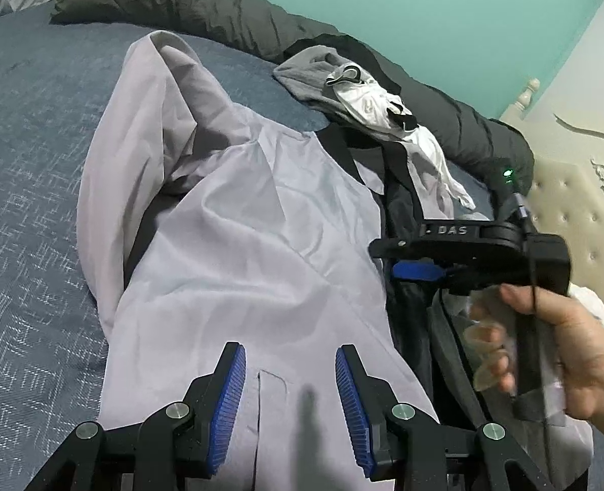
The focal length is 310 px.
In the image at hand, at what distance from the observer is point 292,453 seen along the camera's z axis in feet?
0.43

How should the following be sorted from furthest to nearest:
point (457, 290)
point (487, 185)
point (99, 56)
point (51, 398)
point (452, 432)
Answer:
1. point (487, 185)
2. point (99, 56)
3. point (457, 290)
4. point (51, 398)
5. point (452, 432)

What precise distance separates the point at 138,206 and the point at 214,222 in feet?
0.16

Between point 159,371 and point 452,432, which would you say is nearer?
point 452,432

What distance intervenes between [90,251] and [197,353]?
0.08 m

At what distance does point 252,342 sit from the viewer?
16.2 centimetres

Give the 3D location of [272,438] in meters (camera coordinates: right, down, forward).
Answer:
(-0.014, 0.095, 0.133)

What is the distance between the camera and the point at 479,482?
0.162ft

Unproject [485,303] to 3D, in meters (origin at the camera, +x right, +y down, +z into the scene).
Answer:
(0.147, 0.044, 0.214)

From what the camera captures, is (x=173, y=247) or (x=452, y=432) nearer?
(x=452, y=432)

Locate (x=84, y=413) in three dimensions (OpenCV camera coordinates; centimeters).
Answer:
(-10.4, 7.9, 10.6)

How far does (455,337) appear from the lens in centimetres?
26.5

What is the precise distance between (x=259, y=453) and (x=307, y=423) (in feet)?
0.10

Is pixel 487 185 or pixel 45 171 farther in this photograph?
pixel 487 185

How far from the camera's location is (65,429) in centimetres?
9.4

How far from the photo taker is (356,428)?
78 mm

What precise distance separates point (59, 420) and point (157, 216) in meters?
0.15

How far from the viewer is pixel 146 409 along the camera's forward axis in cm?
10.9

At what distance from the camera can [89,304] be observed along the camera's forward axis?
0.15m

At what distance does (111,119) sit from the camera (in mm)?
138

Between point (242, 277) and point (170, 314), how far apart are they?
51mm

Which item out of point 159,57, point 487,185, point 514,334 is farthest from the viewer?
point 487,185

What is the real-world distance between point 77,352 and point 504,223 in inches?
11.00
